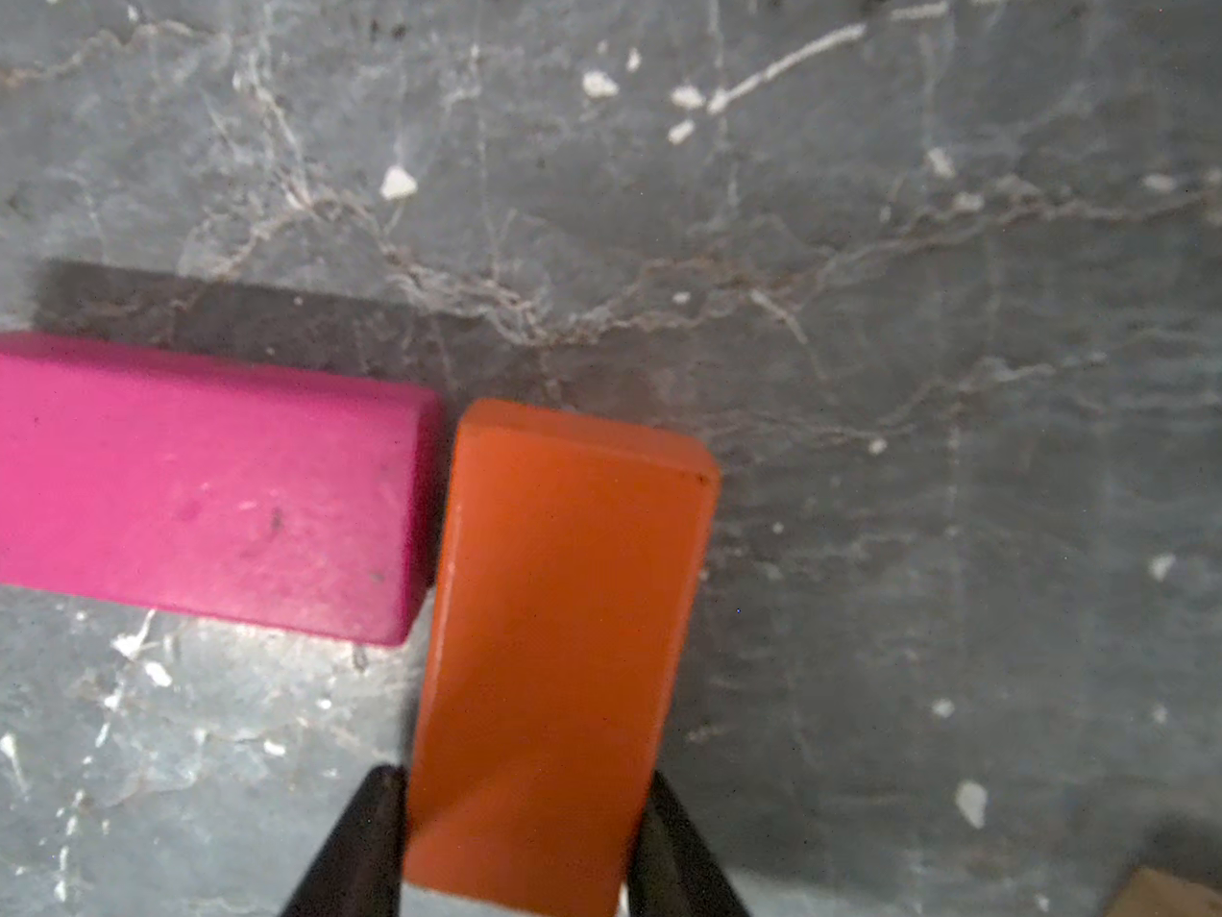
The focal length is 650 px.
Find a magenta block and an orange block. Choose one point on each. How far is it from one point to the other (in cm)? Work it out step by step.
Magenta block: at (150, 479), depth ≈ 7.8 cm
Orange block: at (579, 498), depth ≈ 7.1 cm
Gap in the image plane ≈ 5.1 cm
Depth gap = 7.8 - 7.1 = 0.7 cm
Straight-line distance = √(gap in the image plane² + depth gap²) = √(5.1² + 0.7²) = 5.1 cm
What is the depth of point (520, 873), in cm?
8.3
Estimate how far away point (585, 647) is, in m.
0.075
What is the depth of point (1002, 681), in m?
0.090
